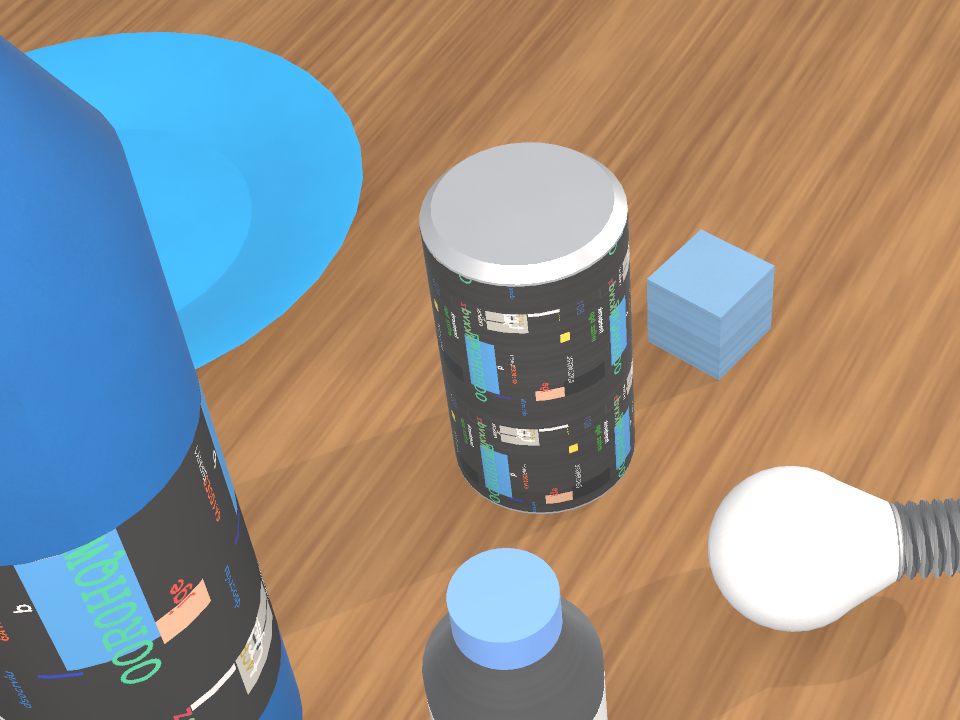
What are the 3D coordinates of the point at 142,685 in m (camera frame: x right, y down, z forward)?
(-0.090, 0.087, 0.432)

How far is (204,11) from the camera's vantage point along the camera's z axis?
2.655ft

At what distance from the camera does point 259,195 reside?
2.297 ft

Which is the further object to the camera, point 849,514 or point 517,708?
point 849,514

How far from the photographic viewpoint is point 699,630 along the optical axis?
0.536m

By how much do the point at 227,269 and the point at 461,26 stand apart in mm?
191

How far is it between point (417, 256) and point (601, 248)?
191mm

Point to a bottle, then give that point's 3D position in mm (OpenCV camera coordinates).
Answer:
[512,646], at (8, 74, 416)

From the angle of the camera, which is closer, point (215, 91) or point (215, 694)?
point (215, 694)

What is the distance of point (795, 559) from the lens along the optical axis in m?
0.497

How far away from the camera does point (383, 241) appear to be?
0.681 m

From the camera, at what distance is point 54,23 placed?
81.4 cm

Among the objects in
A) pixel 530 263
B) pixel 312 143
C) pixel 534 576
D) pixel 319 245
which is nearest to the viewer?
pixel 534 576

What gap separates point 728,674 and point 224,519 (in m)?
0.184

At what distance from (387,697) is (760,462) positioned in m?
0.160

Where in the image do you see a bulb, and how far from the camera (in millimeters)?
(821, 546), 497 millimeters

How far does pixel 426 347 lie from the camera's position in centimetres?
63.6

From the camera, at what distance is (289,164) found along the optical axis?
704mm

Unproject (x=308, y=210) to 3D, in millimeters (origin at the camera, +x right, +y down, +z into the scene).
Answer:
(-72, -63, 678)
